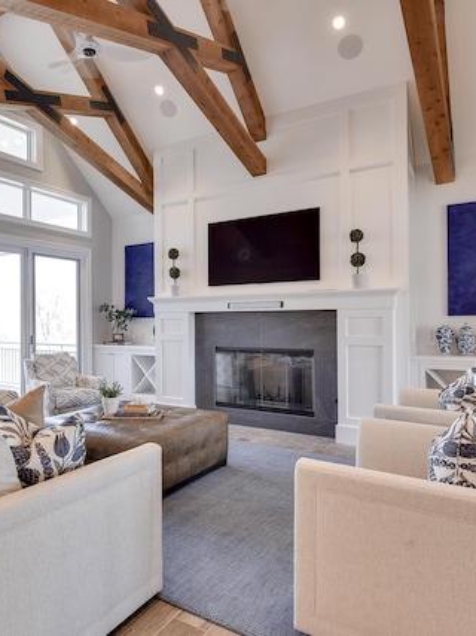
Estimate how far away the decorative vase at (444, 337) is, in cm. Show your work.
Opposite edges: (444, 324), (444, 355)
True span ~ 33.5 cm
Span in the image = 355 - 324 = 31 px
Focal length ~ 460 px
Depth = focal length * true span / span in the image = 460 * 33.5 / 31 = 497.1 cm
